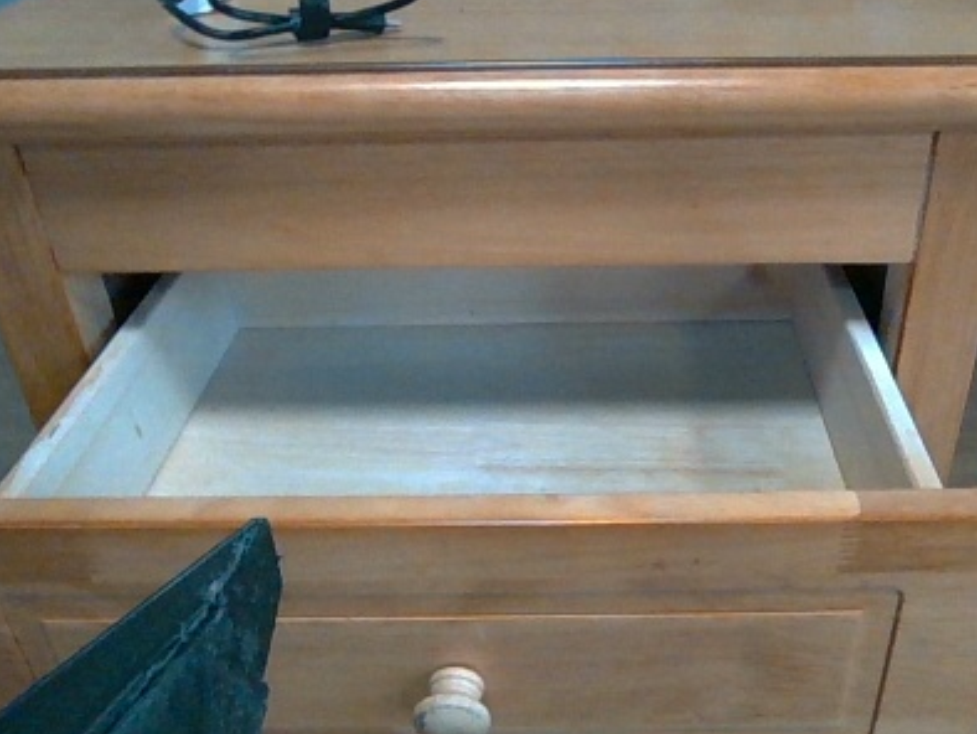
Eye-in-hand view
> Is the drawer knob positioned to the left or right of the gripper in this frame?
Left.
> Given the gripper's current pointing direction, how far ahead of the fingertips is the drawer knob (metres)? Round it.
0.14 m.
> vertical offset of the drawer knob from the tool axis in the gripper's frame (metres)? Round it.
Down by 0.20 m.
